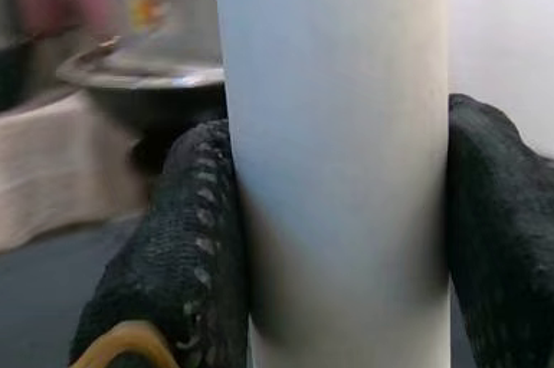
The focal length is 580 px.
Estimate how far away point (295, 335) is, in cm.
8.4
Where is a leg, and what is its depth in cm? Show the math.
Position in the image: (330, 82)
Edges: (228, 120), (446, 114)
Span in pixels = sqrt((446 - 228)^2 + (120 - 114)^2) = 218 px
Real span: about 2.9 cm
Distance from the camera = focal length * real span / span in pixels = 580 * 2.9 / 218 = 7.7 cm
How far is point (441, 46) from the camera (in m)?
0.07
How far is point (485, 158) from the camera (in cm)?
7.4
